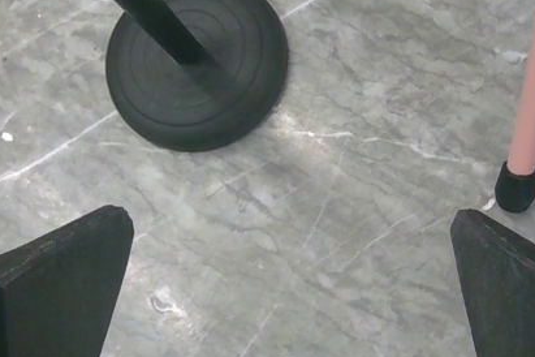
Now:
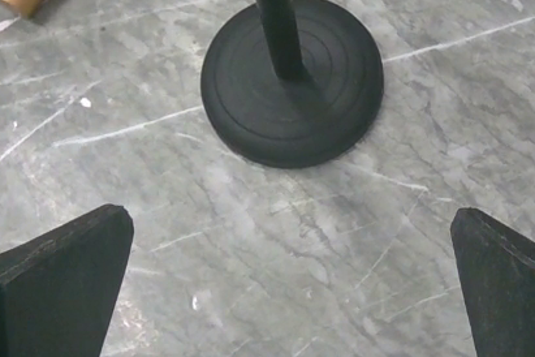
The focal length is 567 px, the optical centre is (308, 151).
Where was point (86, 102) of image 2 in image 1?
[7, 136]
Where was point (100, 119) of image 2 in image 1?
[25, 149]
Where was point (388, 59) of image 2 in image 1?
[286, 14]
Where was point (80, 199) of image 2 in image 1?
[25, 232]
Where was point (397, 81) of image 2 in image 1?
[299, 34]
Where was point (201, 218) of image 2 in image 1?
[142, 219]
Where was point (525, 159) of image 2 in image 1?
[440, 79]
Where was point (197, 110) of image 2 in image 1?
[113, 115]
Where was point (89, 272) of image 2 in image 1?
on the gripper
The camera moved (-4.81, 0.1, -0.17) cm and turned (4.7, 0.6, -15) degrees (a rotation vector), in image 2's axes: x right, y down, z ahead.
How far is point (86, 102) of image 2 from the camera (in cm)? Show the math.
Match in image 1: (7, 136)
Lens distortion: small
Without the rotation = (7, 136) rotated by (-4.7, -0.6, 15) degrees = (9, 104)
Parallax in x = 9 - 86 = -77 px
Pixels from centre = 9 - 308 = -299 px
Depth = (focal length * move right - pixels from centre * move ahead) / parallax = (567 * (-4.81) - (-299) * (-0.17)) / (-77) = (-2727.27 - 50.83) / (-77) = -2778.1 / (-77) = 36.1 cm
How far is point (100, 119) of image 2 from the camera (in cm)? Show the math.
Match in image 1: (25, 149)
Lens distortion: small
Without the rotation = (25, 149) rotated by (-4.7, -0.6, 15) degrees = (22, 121)
Parallax in x = 22 - 100 = -78 px
Pixels from centre = 22 - 308 = -286 px
Depth = (focal length * move right - pixels from centre * move ahead) / parallax = (567 * (-4.81) - (-286) * (-0.17)) / (-78) = (-2727.27 - 48.62) / (-78) = -2775.89 / (-78) = 35.6 cm
